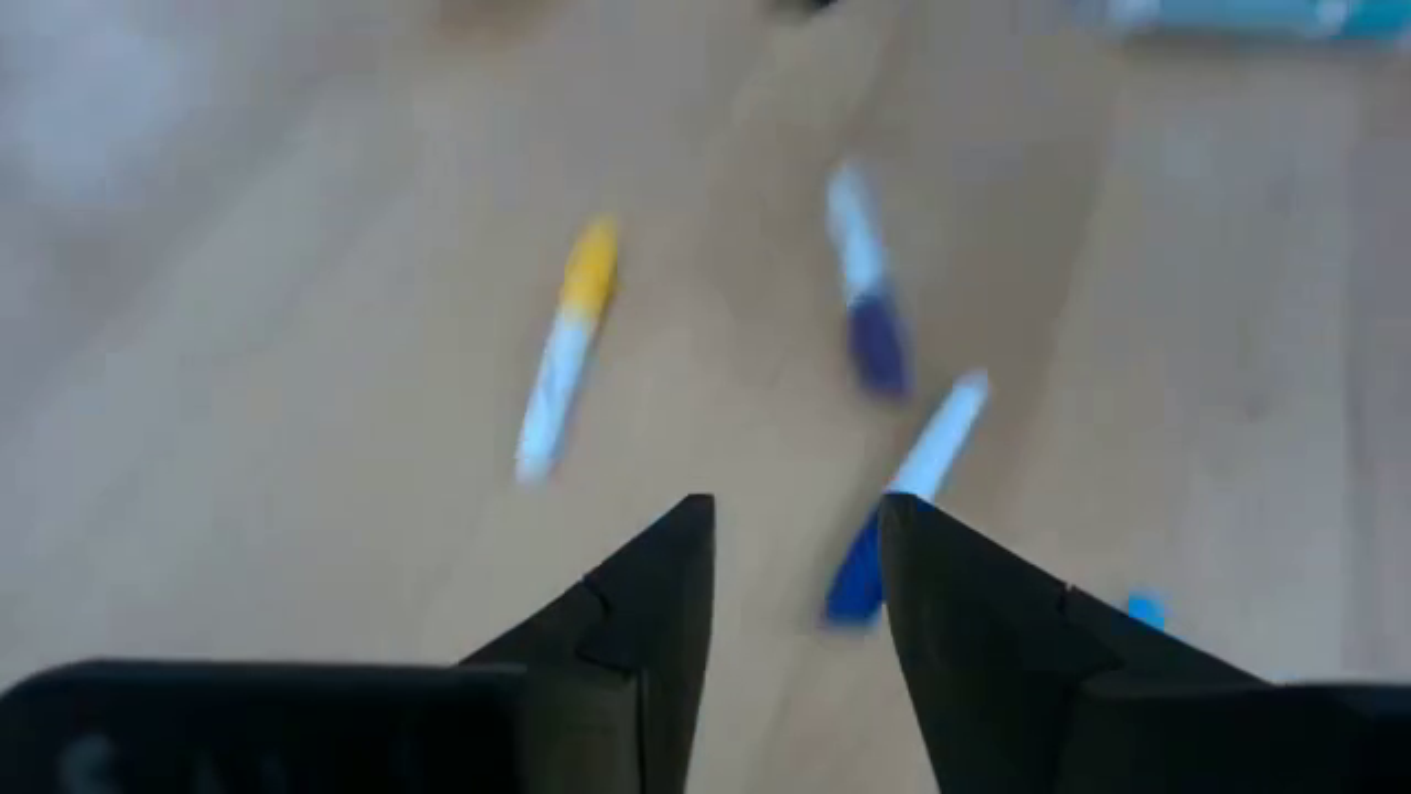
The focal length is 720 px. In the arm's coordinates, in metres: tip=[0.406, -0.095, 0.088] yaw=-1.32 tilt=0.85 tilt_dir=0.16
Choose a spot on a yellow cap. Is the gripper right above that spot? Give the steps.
Yellow cap: pixel (589, 267)
Going straight down, the gripper lands at: (716, 639)
Offset right in the picture ~ -0.041 m
Offset up in the picture ~ 0.110 m
Picture right, in the arm's axes = (cos(yaw), sin(yaw)) = (cos(-1.32), sin(-1.32)) = (0.248, -0.969)
Picture up, in the arm's axes = (-sin(yaw), cos(yaw)) = (0.969, 0.248)
Move = offset right * picture right + offset up * picture up = -0.041 * (0.248, -0.969) + 0.110 * (0.969, 0.248) = (0.096, 0.067) m
New position = tip + move = (0.406, -0.095) + (0.096, 0.067) = (0.502, -0.028) m
Distance to move = sqrt(0.096**2 + 0.067**2) = 0.117 m
Lined up (within 0.02 m)? 0.117 >= 0.02, so no
